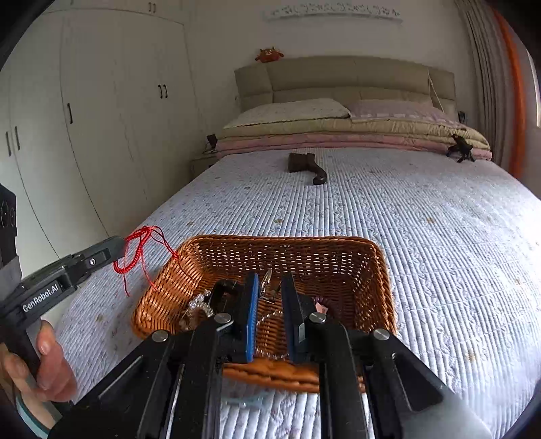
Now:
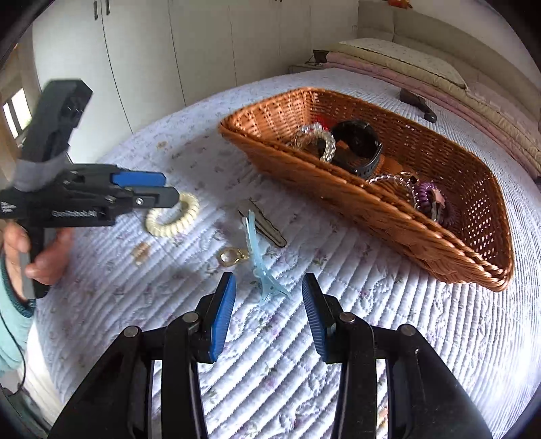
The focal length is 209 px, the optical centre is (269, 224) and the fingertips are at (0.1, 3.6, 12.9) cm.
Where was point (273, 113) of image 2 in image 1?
[166, 287]
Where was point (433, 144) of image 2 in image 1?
[309, 251]
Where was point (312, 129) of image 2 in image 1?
[196, 302]
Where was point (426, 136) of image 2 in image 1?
[299, 247]
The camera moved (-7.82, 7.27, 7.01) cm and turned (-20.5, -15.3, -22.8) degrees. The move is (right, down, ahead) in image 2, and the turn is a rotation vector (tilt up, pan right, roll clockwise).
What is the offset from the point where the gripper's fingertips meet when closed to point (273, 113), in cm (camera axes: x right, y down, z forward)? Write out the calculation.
In image 1: (166, 287)
Lens distortion: too large to triangulate
Depth ~ 22.0 cm
Right of the camera ~ 0.4 cm
Down from the camera ~ -13.1 cm
Offset = (right, down, depth) - fingertips = (0.4, -13.1, 22.0) - (0.1, 3.6, 12.9) = (0.3, -16.7, 9.1) cm
Would closing now pinch that exact spot? no
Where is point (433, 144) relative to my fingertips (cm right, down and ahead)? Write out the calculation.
In image 1: (309, 251)
Lens distortion: too large to triangulate
Depth ~ 18.2 cm
Right of the camera ~ 20.2 cm
Down from the camera ~ -9.9 cm
Offset = (right, down, depth) - fingertips = (20.2, -9.9, 18.2) - (0.1, 3.6, 12.9) = (20.1, -13.5, 5.3) cm
Would closing now pinch that exact spot? no
